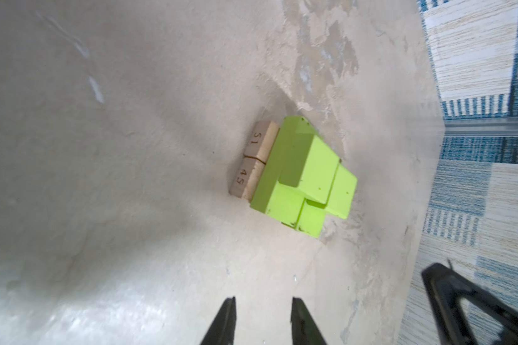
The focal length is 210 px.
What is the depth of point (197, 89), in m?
0.115
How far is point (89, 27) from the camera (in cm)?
8.4
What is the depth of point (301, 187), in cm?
11.2
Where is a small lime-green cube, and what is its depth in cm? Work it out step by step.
Pixel: (312, 162)
Endpoints: (301, 193), (321, 139)
Apparent span = √((321 − 301)² + (193 − 139)²) = 58 px
Actual span ≈ 3.1 cm
Depth = focal length × actual span / apparent span = 210 × 3.1 / 58 = 11.2 cm
